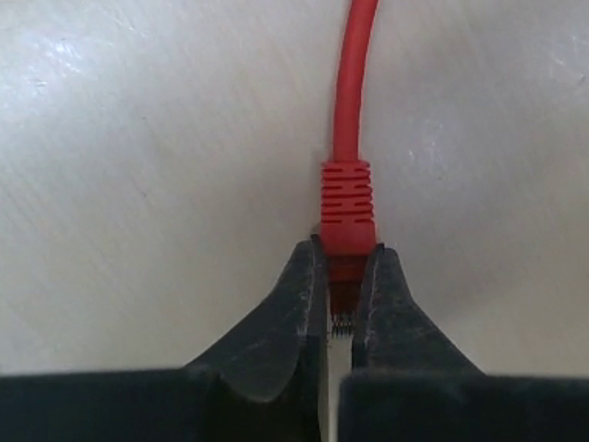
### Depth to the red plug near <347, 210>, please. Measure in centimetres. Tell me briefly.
Depth: 14 centimetres.

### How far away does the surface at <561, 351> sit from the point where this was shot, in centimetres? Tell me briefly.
I'd estimate 16 centimetres.

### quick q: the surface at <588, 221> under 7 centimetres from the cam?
Nope

